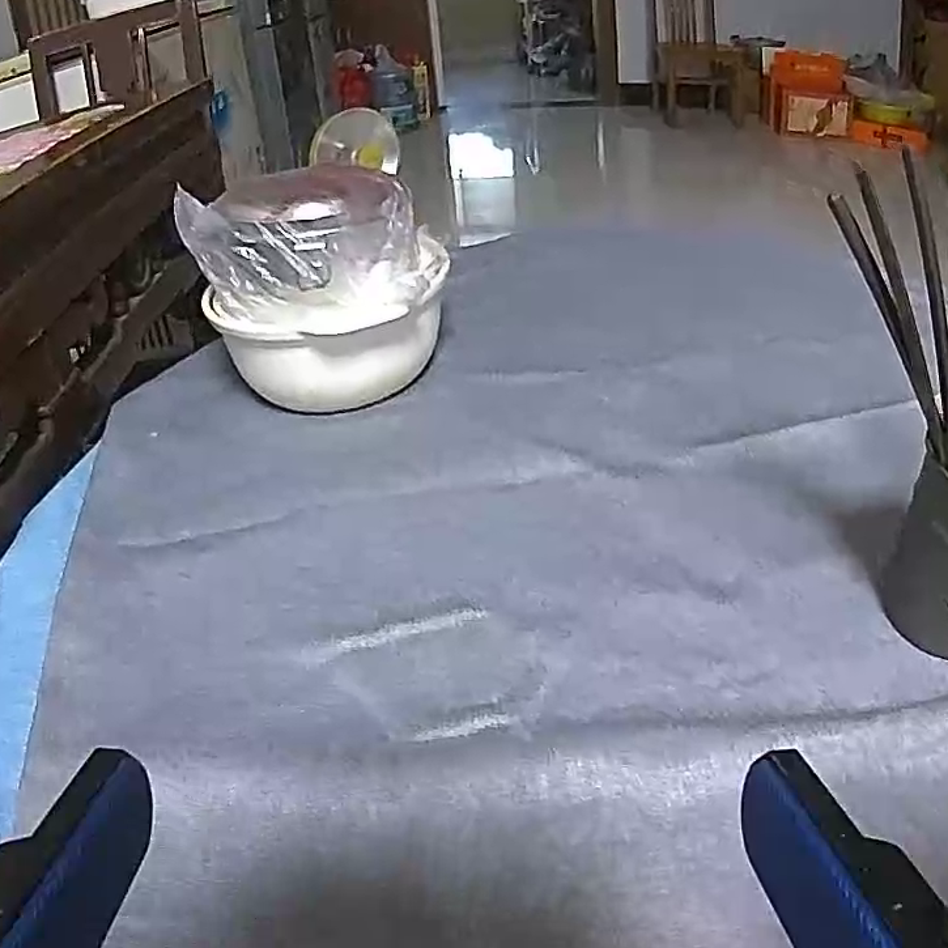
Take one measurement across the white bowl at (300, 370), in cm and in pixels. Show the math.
True size ≈ 14.2 cm
Edge pixels: (231, 355), (437, 336)
Apparent size = sqrt((437 - 231)^2 + (355 - 336)^2) = 207 px
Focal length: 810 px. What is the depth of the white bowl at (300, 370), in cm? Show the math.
Distance from the camera = focal length * true size / apparent size = 810 * 14.2 / 207 = 55.6 cm
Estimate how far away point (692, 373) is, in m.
0.55
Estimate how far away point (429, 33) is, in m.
3.62
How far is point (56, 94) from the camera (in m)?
1.30
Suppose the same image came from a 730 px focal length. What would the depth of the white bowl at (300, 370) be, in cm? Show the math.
Distance from the camera = focal length * true size / apparent size = 730 * 14.2 / 207 = 50.1 cm
